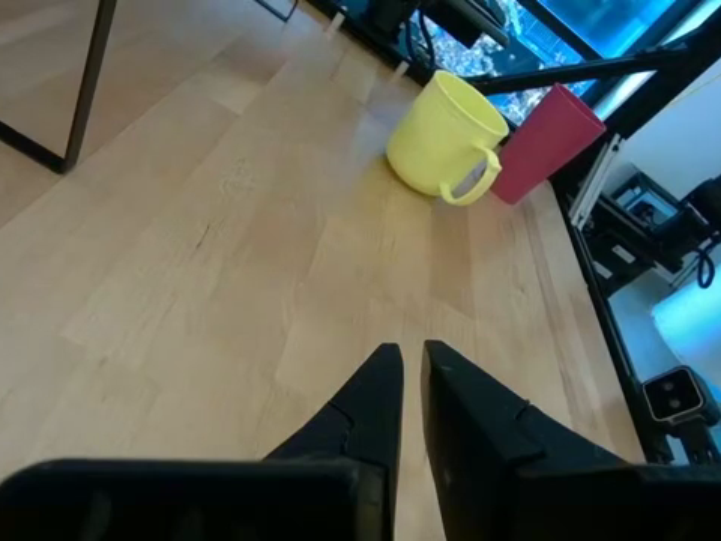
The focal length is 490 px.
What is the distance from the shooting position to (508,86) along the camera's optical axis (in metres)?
0.73

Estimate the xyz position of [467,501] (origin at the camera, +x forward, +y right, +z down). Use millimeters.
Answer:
(72, 16, 34)

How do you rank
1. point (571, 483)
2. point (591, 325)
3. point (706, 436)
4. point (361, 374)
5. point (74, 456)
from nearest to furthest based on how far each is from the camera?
point (571, 483), point (361, 374), point (74, 456), point (706, 436), point (591, 325)

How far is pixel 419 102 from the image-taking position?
45.5 centimetres

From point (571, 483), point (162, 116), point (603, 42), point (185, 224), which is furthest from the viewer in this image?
point (603, 42)

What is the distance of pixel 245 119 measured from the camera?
40.6 centimetres

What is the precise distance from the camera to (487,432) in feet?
0.21

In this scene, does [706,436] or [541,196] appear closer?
[706,436]

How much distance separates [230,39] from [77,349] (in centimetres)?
38.3

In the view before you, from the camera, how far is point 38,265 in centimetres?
22.2

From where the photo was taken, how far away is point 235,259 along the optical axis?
0.975 ft

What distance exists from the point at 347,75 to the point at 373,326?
403 mm

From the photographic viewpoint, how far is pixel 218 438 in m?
0.22

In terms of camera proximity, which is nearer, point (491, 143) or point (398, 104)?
point (491, 143)

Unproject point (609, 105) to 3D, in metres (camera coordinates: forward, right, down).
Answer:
(0.776, 0.396, -0.262)

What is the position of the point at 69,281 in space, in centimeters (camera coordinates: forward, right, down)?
(22.5, -13.7, 0.5)

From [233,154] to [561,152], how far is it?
1.312ft

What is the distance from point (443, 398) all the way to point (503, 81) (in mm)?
745

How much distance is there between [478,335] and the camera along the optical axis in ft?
1.32

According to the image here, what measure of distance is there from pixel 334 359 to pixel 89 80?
19.5cm

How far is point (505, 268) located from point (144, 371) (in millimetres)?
393

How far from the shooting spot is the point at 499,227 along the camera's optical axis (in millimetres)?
581

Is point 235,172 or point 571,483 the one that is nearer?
point 571,483
